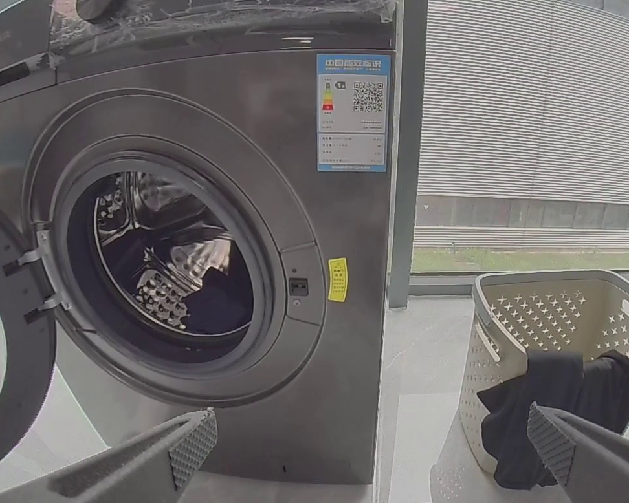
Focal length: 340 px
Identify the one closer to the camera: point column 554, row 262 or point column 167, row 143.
Point column 167, row 143.
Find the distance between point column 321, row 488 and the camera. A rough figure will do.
Roughly 23 inches.
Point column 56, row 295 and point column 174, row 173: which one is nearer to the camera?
Point column 174, row 173.
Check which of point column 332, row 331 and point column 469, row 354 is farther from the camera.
Point column 469, row 354.
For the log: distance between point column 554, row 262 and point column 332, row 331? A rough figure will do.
Roughly 48 inches.
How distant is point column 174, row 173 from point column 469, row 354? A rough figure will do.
Roughly 24 inches.
